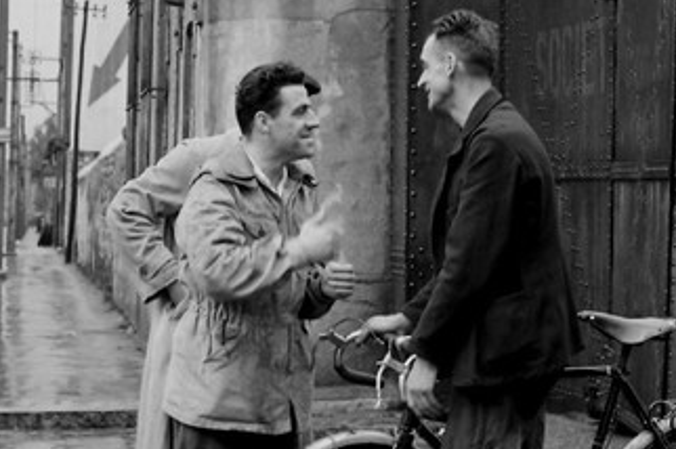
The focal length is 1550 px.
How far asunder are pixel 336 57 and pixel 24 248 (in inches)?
2296

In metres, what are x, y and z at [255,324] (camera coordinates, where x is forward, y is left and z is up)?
(4.69, 0.25, -0.30)

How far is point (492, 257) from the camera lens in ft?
14.7

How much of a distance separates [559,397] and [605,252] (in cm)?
129

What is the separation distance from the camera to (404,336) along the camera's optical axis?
478 cm

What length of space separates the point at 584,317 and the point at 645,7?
431 cm

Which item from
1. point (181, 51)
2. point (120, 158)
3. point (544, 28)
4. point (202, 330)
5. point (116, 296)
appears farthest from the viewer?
point (120, 158)

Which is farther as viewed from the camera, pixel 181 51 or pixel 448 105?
pixel 181 51

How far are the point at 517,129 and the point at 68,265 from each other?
127 feet

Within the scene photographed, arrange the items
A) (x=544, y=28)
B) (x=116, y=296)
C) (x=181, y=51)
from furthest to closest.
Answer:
(x=116, y=296) > (x=181, y=51) > (x=544, y=28)

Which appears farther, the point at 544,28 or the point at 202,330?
the point at 544,28

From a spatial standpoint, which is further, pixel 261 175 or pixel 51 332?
pixel 51 332

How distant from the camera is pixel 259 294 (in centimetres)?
462

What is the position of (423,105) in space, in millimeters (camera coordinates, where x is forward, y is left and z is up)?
(10859, -596, 831)

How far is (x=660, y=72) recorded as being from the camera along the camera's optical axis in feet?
28.6

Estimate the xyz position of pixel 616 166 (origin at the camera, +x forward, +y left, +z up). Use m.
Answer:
(9.46, -1.70, 0.35)

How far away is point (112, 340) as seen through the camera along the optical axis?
55.3 feet

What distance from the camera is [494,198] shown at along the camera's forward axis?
14.8 ft

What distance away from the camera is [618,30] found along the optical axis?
30.4 feet

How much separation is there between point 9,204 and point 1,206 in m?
17.2

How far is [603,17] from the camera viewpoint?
30.9 feet

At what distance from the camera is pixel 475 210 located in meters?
4.51

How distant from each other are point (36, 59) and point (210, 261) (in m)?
75.2
